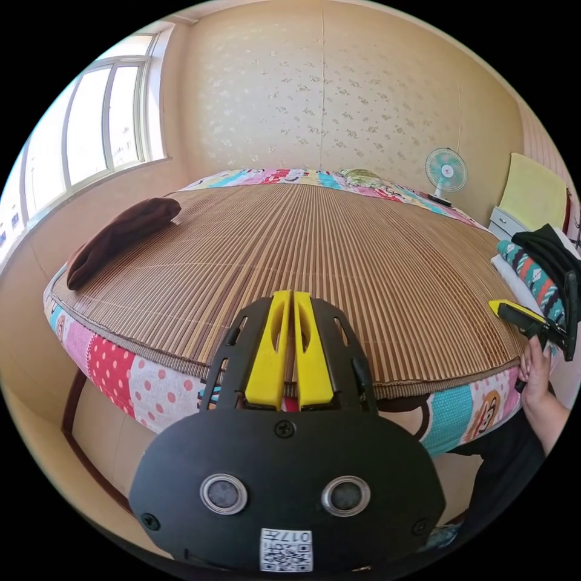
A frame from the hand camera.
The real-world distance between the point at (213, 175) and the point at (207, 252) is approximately 1622 mm.
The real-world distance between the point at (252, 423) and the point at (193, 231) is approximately 546 mm.
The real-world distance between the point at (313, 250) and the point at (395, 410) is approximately 316 mm.
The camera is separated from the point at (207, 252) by 341 mm.
